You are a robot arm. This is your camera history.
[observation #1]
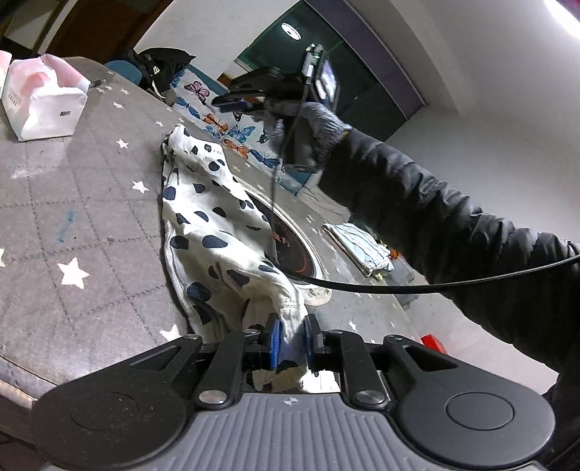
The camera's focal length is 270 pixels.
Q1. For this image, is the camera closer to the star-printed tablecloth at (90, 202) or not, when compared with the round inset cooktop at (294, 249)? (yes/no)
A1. Yes

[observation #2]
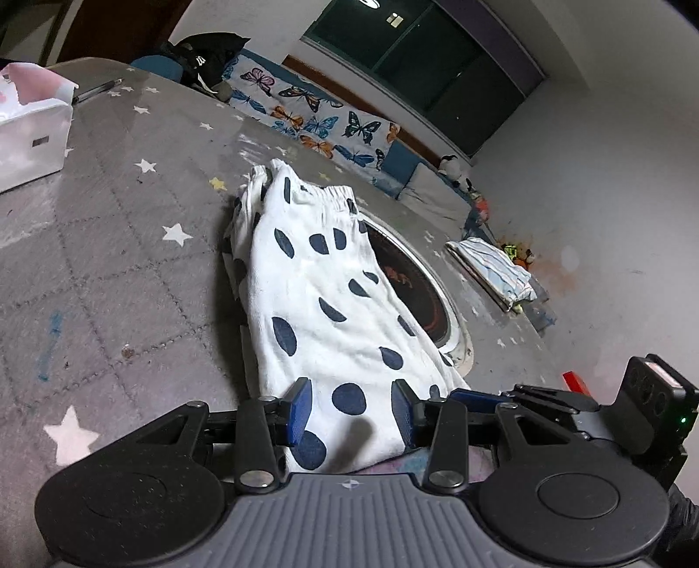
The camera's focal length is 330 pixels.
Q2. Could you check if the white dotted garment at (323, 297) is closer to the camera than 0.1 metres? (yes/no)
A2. No

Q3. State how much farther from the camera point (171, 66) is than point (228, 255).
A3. Around 0.716 metres

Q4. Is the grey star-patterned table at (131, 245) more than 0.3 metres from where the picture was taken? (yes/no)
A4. No

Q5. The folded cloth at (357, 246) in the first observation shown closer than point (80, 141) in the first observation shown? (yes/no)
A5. No

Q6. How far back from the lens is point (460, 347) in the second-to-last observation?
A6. Around 1.630 metres

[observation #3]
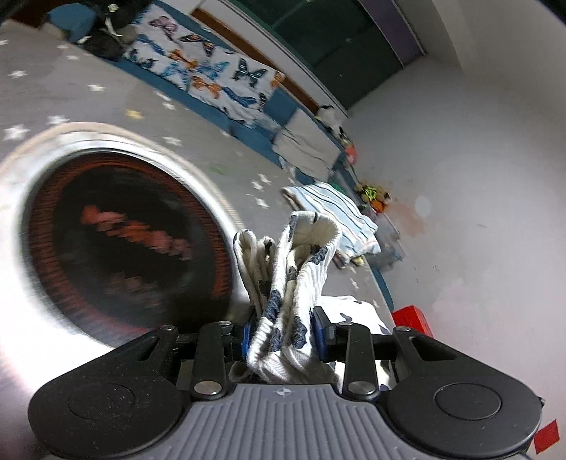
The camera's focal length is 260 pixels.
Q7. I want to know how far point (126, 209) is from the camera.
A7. Around 0.204 metres

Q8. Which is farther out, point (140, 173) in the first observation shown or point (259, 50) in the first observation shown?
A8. Point (259, 50) in the first observation shown

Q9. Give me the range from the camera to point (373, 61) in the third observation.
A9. Around 2.348 metres

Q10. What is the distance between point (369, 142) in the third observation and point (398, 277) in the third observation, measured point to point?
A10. Around 1.450 metres

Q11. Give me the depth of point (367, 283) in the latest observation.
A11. Around 0.593 metres

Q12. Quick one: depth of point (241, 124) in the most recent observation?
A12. Around 1.686 metres

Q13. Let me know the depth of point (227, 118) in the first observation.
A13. Around 1.783 metres

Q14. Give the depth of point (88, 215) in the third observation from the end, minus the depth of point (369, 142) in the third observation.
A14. -2.292 metres

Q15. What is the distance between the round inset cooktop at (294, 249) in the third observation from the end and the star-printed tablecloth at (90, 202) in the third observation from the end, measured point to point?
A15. Around 0.380 metres

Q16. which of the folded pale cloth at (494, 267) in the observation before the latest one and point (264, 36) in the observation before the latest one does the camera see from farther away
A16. Point (264, 36) in the observation before the latest one

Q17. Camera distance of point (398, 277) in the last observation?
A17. Around 1.907 metres

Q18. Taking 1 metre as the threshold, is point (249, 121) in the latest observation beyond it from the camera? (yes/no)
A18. Yes

